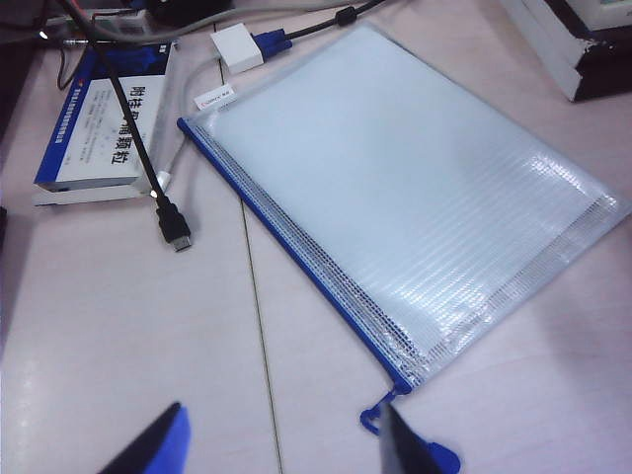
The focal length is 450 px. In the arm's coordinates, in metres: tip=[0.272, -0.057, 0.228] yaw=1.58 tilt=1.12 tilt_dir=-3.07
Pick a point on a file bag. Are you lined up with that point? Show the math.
File bag: at (395, 189)
Going straight down, the gripper lands: below the picture
Offset right in the picture ≈ 0.045 m
Offset up in the picture ≈ 0.234 m
Picture right, in the arm's axes = (cos(yaw), sin(yaw)) = (cos(1.58), sin(1.58)) = (-0.009, 1.000)
Picture up, in the arm's axes = (-sin(yaw), cos(yaw)) = (-1.000, -0.009)
Move = offset right × picture right + offset up × picture up = 0.045 × (-0.009, 1.000) + 0.234 × (-1.000, -0.009) = (-0.234, 0.043) m
New position = tip + move = (0.272, -0.057) + (-0.234, 0.043) = (0.038, -0.014) m
Length of the move = √((-0.234)² + 0.043²) = 0.238 m
Lined up (within 0.02 m)? 0.238 ≥ 0.02, so no
